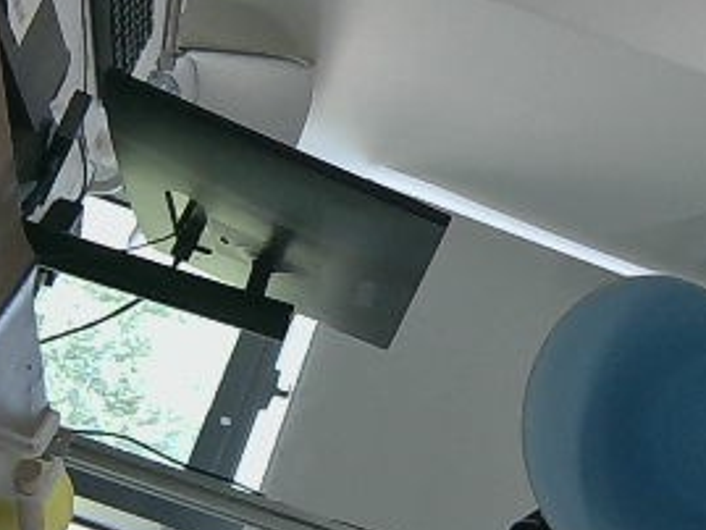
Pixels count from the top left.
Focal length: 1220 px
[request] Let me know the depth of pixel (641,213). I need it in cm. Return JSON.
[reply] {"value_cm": 276.2}
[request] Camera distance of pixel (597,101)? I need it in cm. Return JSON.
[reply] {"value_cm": 251.2}
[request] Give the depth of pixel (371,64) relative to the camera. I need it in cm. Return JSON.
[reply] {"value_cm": 262.7}
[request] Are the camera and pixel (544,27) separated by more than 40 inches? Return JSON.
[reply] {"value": true}
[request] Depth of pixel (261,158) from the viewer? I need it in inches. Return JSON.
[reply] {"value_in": 41.1}
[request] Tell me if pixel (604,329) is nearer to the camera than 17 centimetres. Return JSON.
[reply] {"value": false}
